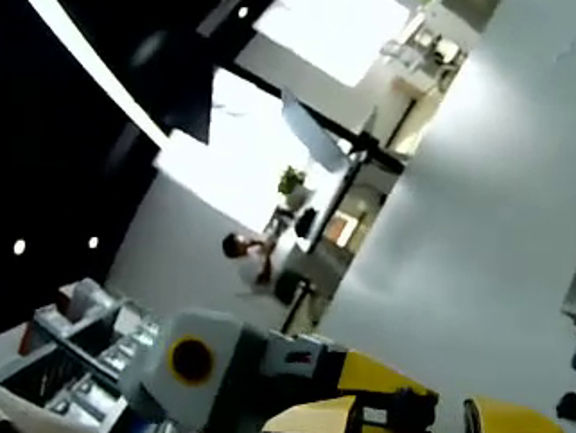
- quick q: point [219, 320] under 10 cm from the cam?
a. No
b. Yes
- a
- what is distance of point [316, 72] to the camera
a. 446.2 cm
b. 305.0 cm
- a
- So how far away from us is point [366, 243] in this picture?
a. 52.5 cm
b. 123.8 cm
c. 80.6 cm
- c
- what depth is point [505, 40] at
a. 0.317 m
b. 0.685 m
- b
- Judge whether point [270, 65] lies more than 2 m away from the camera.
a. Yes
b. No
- a
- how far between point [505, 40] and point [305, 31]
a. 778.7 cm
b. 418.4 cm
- b
